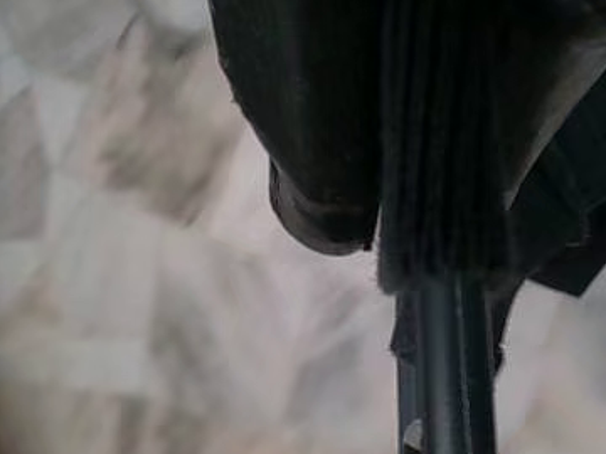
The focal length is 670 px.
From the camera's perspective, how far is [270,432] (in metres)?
1.096

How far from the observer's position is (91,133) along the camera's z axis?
124.2 cm

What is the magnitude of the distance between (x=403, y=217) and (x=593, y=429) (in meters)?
0.890

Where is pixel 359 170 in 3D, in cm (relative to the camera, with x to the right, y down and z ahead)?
(0.6, -0.6, 7.0)

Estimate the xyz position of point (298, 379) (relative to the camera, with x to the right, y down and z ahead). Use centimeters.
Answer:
(-0.6, 24.2, 105.5)

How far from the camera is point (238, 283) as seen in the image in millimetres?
1102

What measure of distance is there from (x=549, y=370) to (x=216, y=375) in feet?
1.834

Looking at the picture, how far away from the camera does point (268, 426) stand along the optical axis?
1098 mm

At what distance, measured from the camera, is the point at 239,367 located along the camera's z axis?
1118 millimetres

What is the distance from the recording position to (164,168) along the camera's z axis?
1160 millimetres

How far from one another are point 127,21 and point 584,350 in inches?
34.69

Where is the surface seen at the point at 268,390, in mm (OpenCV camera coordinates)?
(-56, 269, 1091)

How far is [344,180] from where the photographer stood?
0.072 metres

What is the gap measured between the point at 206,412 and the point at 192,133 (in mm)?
477

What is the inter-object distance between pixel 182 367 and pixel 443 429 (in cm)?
117.1

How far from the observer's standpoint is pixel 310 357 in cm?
104.0

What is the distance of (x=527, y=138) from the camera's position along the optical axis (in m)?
0.069
